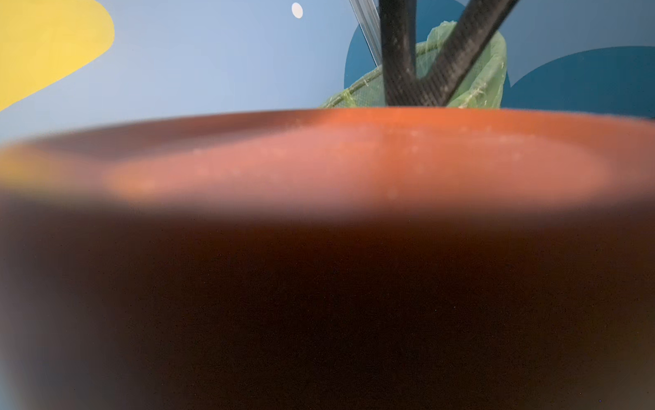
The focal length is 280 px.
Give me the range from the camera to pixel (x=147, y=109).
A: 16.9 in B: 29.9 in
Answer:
A
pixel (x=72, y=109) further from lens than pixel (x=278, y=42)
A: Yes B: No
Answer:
B
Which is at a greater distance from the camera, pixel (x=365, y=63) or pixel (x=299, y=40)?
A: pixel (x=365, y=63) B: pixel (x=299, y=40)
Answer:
A
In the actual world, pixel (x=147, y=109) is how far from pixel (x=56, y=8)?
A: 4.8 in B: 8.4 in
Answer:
A
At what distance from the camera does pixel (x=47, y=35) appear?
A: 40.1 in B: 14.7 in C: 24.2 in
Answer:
B
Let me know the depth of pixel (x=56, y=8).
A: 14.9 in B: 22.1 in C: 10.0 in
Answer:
A
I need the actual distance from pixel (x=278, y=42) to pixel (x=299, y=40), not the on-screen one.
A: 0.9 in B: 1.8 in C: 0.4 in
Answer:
B
